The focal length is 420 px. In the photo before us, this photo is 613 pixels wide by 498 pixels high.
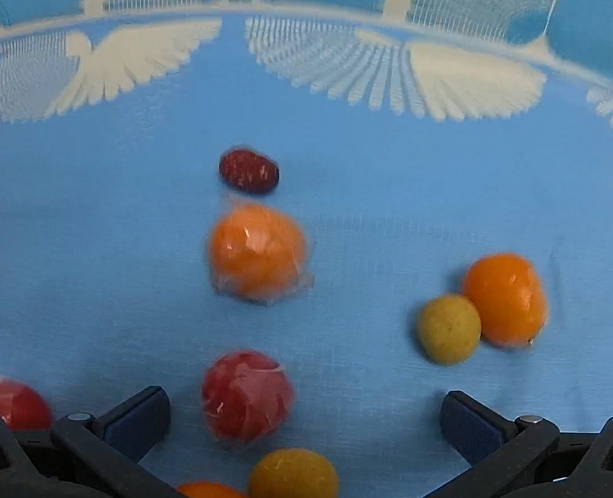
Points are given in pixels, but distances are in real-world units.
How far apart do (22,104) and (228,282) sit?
1.011 ft

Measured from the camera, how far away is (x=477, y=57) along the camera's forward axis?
33.3cm

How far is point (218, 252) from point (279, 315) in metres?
0.04

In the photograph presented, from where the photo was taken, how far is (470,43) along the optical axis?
1.151 ft

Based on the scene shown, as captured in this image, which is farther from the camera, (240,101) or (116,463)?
(240,101)

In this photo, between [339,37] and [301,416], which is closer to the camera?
[301,416]

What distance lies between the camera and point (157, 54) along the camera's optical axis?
330 millimetres

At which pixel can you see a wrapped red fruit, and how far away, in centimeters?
(247, 394), 12.1 centimeters

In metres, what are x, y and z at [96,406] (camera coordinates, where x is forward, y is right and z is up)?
(0.136, -0.080, -0.058)

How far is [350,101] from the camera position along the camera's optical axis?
0.27m

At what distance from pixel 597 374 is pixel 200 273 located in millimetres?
180

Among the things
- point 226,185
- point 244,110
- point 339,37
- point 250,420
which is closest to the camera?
point 250,420

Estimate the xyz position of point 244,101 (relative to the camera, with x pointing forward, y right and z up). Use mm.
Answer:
(270, -42, 101)

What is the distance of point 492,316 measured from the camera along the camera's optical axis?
149 mm

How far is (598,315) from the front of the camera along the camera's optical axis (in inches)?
6.40

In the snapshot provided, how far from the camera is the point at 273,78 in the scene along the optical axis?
292 mm

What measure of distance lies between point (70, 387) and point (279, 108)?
0.21 metres

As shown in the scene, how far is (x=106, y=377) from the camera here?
14.4cm
